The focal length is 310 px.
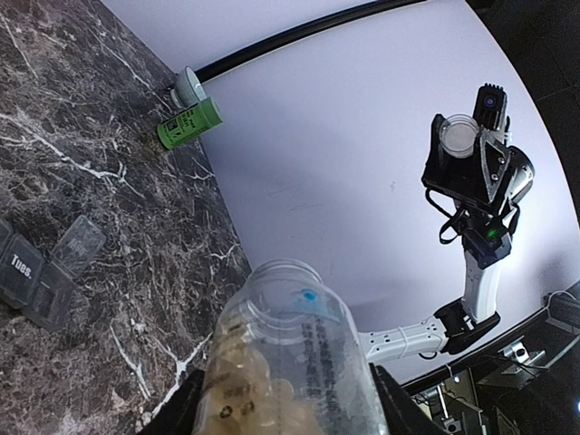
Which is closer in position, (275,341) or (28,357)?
(275,341)

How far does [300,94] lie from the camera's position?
778mm

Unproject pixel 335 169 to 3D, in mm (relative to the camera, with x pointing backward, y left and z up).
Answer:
(-761, -134, 123)

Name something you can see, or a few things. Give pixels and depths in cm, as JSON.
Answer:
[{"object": "small cup", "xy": [188, 86], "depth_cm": 59.0}, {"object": "flap open", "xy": [36, 272], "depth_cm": 14.6}]

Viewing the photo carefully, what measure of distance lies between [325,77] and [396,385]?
820 millimetres

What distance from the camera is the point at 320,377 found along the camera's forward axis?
6.4 cm

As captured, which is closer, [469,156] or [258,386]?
[258,386]

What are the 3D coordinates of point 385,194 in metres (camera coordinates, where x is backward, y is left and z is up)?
(-0.743, -0.257, 0.060)

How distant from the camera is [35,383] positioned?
127mm

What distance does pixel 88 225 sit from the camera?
0.604 ft

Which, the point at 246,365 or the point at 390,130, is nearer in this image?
the point at 246,365

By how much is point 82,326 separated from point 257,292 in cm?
17.6

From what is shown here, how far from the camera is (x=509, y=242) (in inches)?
13.98

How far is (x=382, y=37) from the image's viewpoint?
0.75 m

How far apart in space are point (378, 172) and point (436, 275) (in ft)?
1.00

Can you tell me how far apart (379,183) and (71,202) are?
0.67 metres

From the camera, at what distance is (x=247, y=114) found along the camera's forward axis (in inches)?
31.28

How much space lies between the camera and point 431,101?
729 mm
